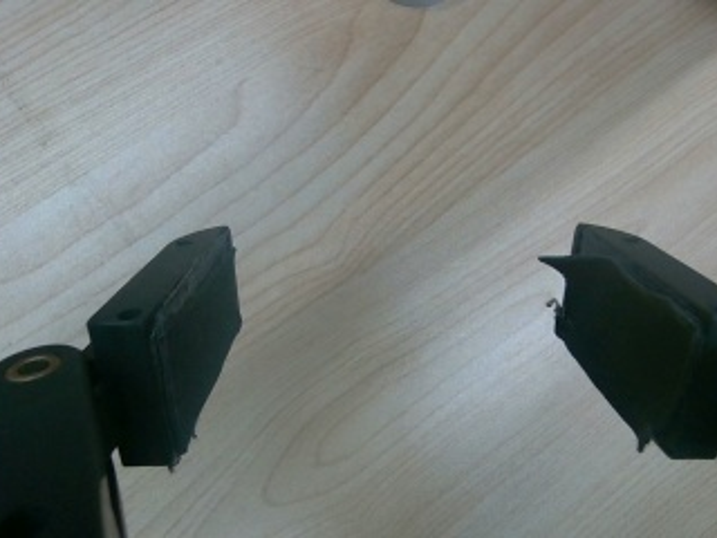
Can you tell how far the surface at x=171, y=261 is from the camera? ~91 mm
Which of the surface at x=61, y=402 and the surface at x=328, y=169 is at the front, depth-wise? the surface at x=61, y=402
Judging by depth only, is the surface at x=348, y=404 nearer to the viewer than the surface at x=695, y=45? yes
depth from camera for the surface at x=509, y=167 ~189 mm
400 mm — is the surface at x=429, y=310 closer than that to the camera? yes
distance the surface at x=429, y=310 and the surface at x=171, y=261 ~108 mm
